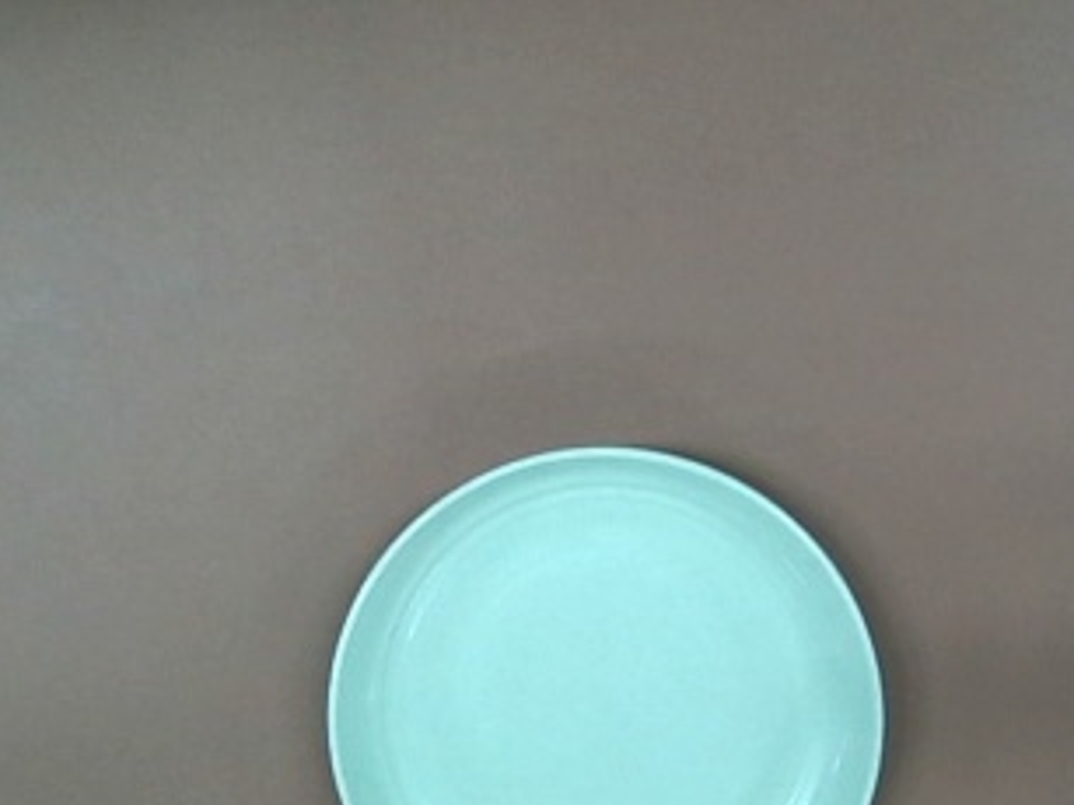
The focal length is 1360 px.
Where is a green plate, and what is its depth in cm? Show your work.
Pixel: (610, 708)
Endpoints: (330, 719), (879, 719)
Span in the image = 879 - 330 = 549 px
Actual span ≈ 19.8 cm
Distance = focal length × actual span / span in the image = 1360 × 19.8 / 549 = 49.0 cm
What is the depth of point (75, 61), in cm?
49.5
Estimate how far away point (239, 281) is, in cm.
50.0
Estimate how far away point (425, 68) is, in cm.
49.1
